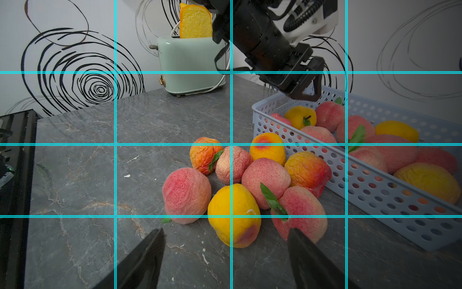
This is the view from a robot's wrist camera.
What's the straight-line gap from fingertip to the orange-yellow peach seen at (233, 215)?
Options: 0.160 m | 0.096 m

0.096 m

